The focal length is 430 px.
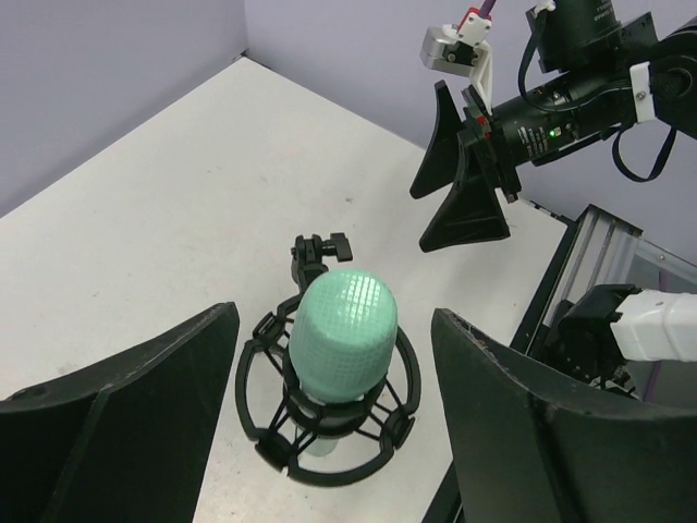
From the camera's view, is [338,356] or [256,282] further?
[256,282]

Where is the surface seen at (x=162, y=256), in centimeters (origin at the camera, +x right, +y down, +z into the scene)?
(-26.1, -1.4, 60.7)

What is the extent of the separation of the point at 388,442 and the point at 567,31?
1.060 ft

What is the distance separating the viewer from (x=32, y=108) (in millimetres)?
586

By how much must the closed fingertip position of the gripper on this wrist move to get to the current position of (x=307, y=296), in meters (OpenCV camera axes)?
(-0.010, -0.005, 0.020)

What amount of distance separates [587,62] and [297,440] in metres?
0.346

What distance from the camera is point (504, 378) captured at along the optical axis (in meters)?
0.086

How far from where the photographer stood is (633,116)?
0.309 metres

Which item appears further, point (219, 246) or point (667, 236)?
point (667, 236)

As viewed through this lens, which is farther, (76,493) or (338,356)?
(338,356)

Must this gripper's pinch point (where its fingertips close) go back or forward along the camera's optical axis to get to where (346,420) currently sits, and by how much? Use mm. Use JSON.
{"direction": "forward", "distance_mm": 67}

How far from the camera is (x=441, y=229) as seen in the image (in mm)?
381

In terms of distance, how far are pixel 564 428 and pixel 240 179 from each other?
0.687 meters

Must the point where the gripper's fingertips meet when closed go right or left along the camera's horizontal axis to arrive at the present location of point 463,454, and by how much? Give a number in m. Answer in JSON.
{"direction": "right", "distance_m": 0.035}

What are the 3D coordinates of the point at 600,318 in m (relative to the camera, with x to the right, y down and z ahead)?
(0.265, 0.054, 0.442)

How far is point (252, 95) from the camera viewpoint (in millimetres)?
805

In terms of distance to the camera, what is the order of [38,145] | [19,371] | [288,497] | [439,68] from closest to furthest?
[439,68] → [288,497] → [19,371] → [38,145]

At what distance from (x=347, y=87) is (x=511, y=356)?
2.658ft

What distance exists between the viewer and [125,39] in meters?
0.650

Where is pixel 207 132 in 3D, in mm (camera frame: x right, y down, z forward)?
(-242, -234, 744)

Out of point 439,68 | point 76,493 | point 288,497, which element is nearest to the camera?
point 76,493

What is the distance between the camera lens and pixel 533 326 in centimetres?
60.4

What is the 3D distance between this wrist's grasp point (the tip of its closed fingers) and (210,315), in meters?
0.041

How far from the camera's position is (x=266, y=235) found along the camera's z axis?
0.642 meters

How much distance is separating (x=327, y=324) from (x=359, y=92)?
0.745 meters

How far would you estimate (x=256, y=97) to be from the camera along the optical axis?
803mm

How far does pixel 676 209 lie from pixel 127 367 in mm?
795
